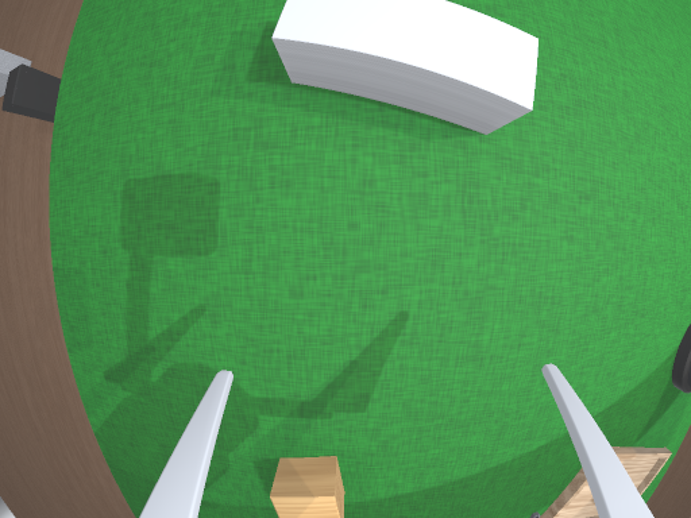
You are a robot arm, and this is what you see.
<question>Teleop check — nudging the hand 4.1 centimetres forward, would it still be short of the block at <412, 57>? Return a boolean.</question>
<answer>true</answer>
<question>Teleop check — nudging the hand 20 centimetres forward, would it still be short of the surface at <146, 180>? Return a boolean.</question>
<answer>false</answer>
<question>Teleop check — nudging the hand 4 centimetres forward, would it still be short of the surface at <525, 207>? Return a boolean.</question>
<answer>true</answer>
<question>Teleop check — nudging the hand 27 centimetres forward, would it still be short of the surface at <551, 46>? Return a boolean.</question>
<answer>false</answer>
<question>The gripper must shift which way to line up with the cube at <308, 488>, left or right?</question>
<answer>left</answer>
